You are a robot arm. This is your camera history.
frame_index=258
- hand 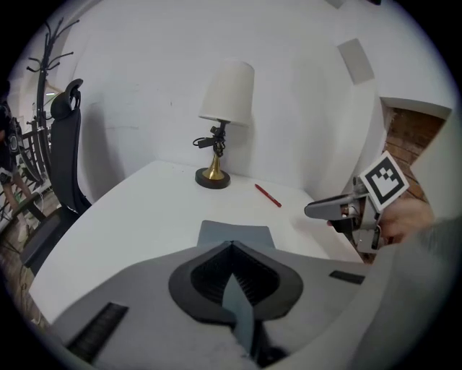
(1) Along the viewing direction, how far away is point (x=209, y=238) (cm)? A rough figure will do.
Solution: approx. 19 centimetres
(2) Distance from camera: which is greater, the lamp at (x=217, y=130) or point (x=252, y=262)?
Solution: the lamp at (x=217, y=130)
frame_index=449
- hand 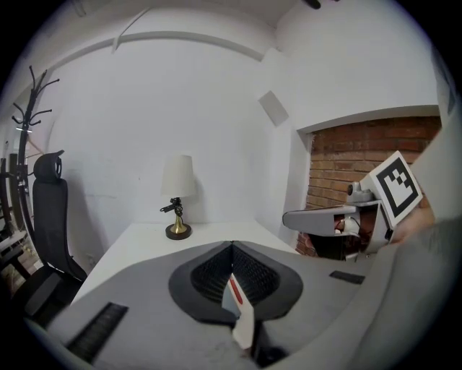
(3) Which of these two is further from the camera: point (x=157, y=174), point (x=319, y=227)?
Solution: point (x=157, y=174)
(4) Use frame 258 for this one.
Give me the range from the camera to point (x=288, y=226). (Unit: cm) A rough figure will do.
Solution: approx. 29 centimetres
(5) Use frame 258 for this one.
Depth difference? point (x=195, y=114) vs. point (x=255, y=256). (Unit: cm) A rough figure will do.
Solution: approx. 32 centimetres
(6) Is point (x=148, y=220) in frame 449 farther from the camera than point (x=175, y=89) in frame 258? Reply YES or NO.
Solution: YES
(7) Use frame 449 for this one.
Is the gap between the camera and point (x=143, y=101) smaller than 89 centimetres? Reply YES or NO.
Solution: YES
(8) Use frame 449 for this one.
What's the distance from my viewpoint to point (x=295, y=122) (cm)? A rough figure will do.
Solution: approx. 63 centimetres
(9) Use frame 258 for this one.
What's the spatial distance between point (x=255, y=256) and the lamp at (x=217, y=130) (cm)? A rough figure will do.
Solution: approx. 33 centimetres
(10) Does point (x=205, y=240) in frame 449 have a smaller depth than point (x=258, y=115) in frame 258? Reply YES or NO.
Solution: NO
